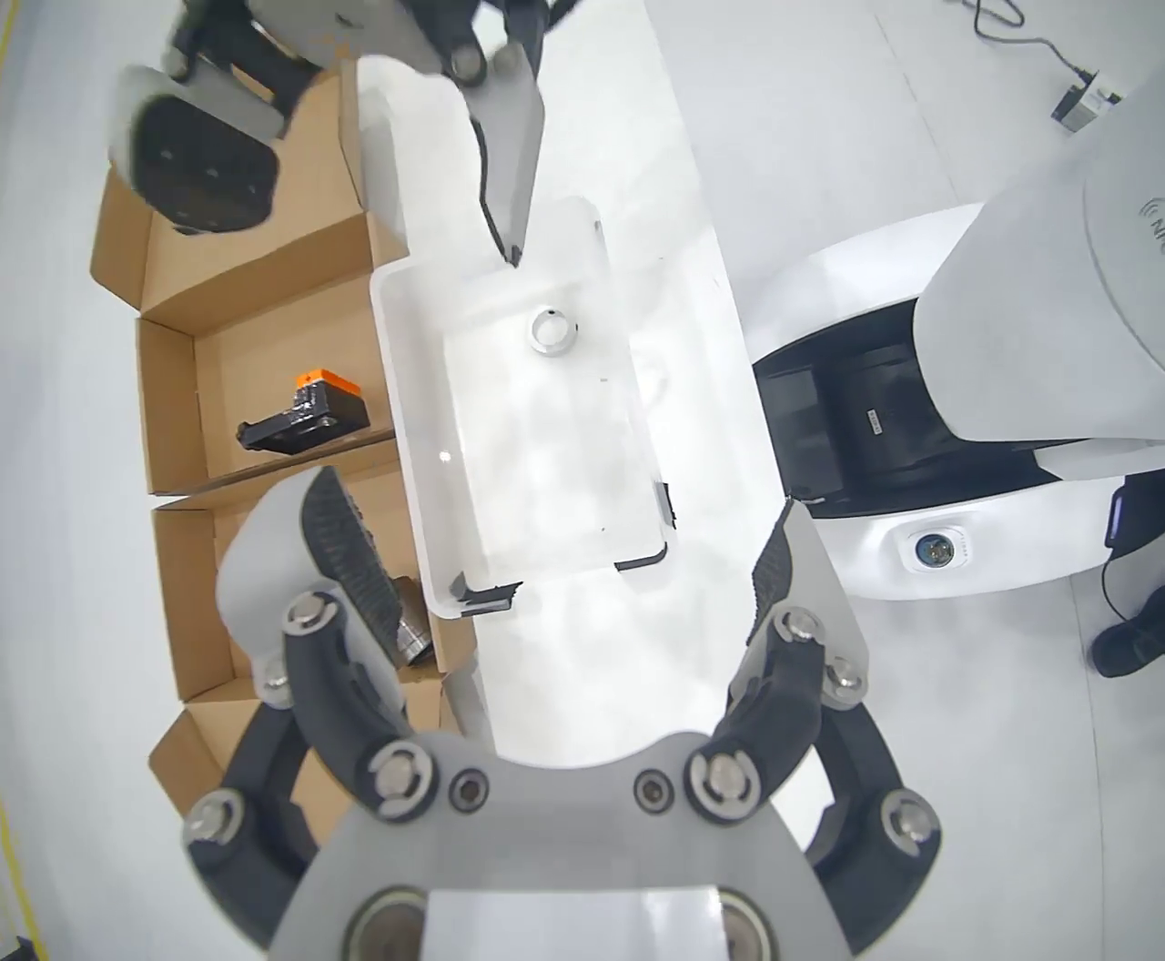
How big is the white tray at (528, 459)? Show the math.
Actual span ~ 29.8 cm
Opposite edges: (474, 249), (553, 574)
Apparent span = sqrt((553 - 474)**2 + (574 - 249)**2) = 334 px
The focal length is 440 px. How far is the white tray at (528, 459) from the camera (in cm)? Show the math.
Depth = focal length * actual span / apparent span = 440 * 29.8 / 334 = 39.3 cm
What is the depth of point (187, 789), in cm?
39.9
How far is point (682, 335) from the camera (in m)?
0.399
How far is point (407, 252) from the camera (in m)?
0.453
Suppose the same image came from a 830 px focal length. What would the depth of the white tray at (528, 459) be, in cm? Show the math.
Depth = focal length * actual span / apparent span = 830 * 29.8 / 334 = 74.1 cm
